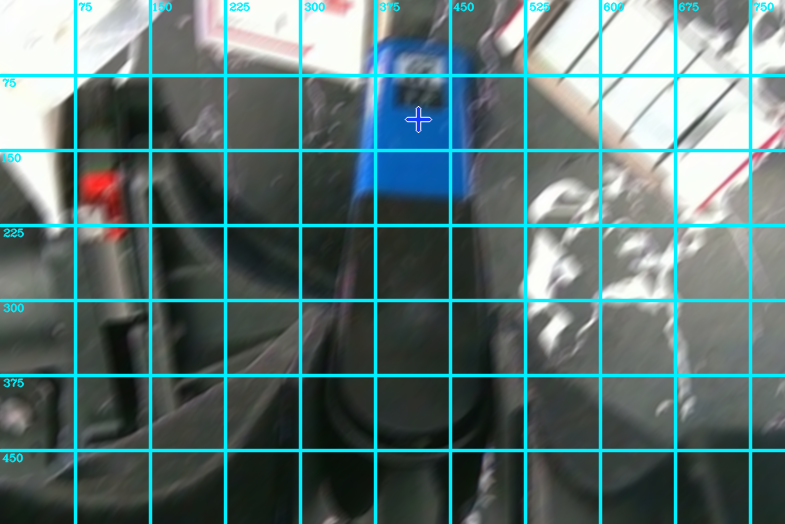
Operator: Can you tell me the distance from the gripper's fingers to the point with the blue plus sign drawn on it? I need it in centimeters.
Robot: 6.0
